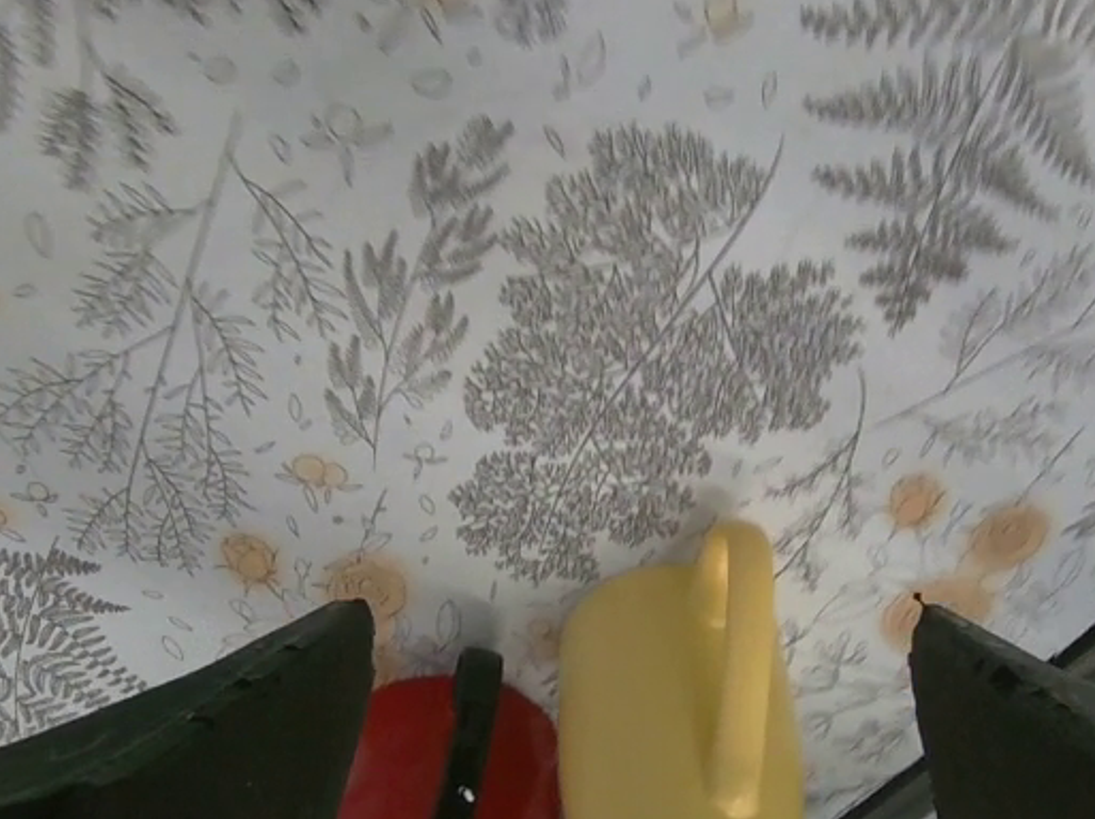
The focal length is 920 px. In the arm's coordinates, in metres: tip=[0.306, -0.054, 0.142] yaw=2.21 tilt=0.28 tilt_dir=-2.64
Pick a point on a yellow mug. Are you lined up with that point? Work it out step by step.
Yellow mug: at (679, 749)
Going straight down, the gripper lands at: (623, 314)
Offset right in the image: about 0.013 m
Offset up in the image: about -0.101 m
Image right, in the arm's axes = (cos(yaw), sin(yaw)) = (cos(2.21), sin(2.21)) = (-0.597, 0.803)
Image up, in the arm's axes = (-sin(yaw), cos(yaw)) = (-0.803, -0.597)
Move = offset right * image right + offset up * image up = 0.013 * (-0.597, 0.803) + (-0.101) * (-0.803, -0.597) = (0.073, 0.071) m
Target = tip + move = (0.306, -0.054) + (0.073, 0.071) = (0.379, 0.017) m
Distance to move = sqrt(0.073^2 + 0.071^2) = 0.102 m
Lined up (within 0.02 m)? 0.102 >= 0.02, so no
